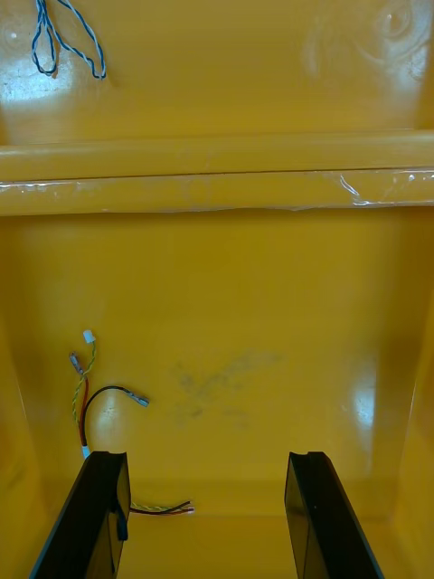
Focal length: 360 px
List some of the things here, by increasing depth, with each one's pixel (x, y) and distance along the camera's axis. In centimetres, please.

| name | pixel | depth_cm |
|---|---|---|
| blue and white wire | [43, 22] | 19.3 |
| yellow plastic bin | [239, 217] | 22.5 |
| wire harness with connectors | [186, 507] | 30.7 |

